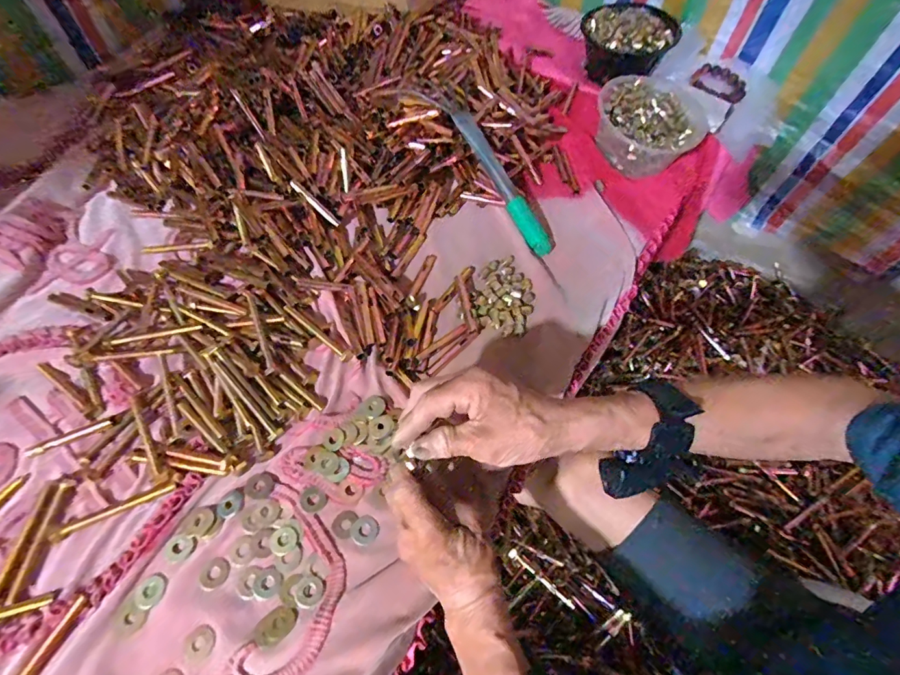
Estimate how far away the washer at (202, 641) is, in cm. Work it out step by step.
Edges: (200, 625), (200, 662)
Physical span ≈ 3.2 cm
Span in pixels = 662 - 625 = 37 px
Focal length ≈ 440 px
Depth = focal length × physical span / span in pixels = 440 × 3.2 / 37 = 38.1 cm
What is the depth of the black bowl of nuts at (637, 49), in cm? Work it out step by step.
Edges: (581, 32), (682, 32)
Physical span ≈ 17.8 cm
Span in pixels = 682 - 581 = 101 px
Depth = focal length × physical span / span in pixels = 440 × 17.8 / 101 = 77.5 cm
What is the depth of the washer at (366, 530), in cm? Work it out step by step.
Edges: (353, 541), (376, 520)
Physical span ≈ 2.9 cm
Span in pixels = √((376 - 353)² + (541 - 520)²) = 31 px
Depth = focal length × physical span / span in pixels = 440 × 2.9 / 31 = 41.2 cm
